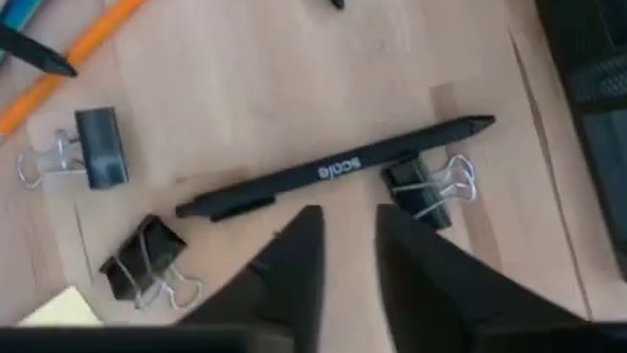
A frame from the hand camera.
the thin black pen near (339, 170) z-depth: 20.4 centimetres
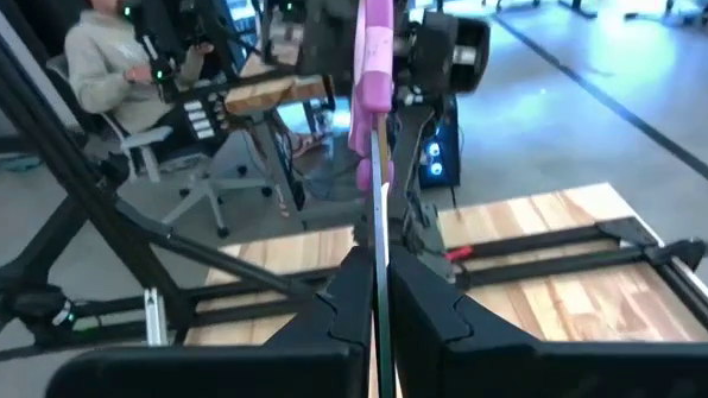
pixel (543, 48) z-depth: 345.8 centimetres
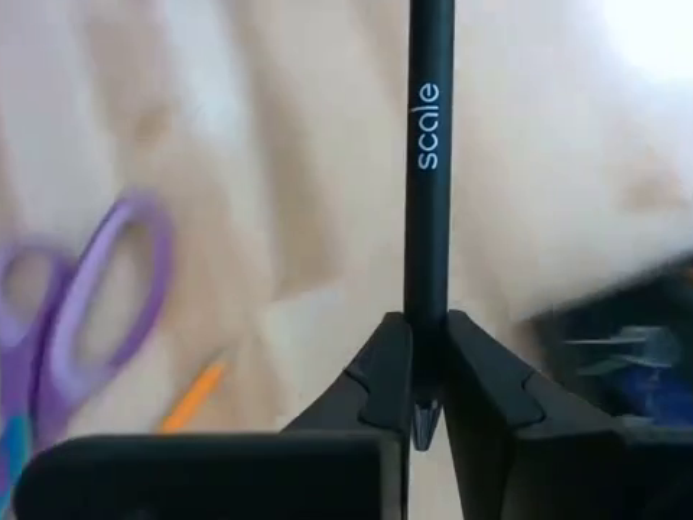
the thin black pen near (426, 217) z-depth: 9.8 centimetres
